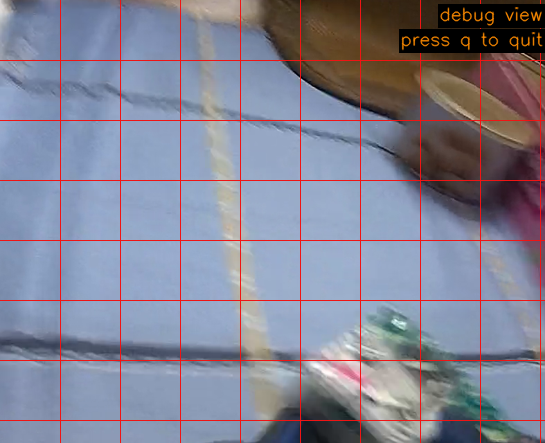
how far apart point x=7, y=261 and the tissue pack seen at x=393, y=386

0.139 meters

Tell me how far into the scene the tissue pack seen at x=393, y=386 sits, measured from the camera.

0.142 meters

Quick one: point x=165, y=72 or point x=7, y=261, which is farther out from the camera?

point x=165, y=72

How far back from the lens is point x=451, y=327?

0.223 meters

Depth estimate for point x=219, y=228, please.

0.220 meters

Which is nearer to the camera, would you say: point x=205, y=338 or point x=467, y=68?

point x=205, y=338

